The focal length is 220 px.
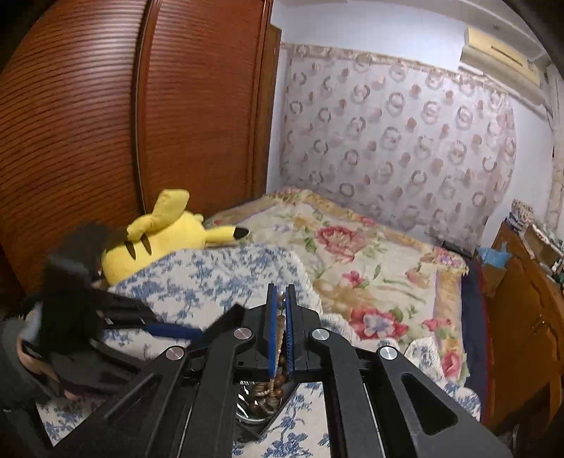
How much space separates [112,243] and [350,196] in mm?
1932

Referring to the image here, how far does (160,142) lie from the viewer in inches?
29.06

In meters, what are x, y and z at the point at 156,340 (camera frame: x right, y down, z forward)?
(-0.189, 0.156, 0.264)

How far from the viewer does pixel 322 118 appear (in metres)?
1.800

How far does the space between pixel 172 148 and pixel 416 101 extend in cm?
182.9

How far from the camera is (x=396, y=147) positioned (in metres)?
1.565

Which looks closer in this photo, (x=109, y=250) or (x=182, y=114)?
(x=109, y=250)

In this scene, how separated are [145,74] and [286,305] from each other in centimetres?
93.0

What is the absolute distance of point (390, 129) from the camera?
1.525 m

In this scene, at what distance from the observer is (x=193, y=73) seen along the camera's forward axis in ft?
2.285

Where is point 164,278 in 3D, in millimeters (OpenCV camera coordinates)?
(-227, 80, 375)

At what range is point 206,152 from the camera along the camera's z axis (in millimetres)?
976

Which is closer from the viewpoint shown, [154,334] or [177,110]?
[154,334]

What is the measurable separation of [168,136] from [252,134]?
564mm

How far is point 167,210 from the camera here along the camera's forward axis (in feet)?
2.026

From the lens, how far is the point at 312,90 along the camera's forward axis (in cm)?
171.3

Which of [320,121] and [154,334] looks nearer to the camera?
[154,334]
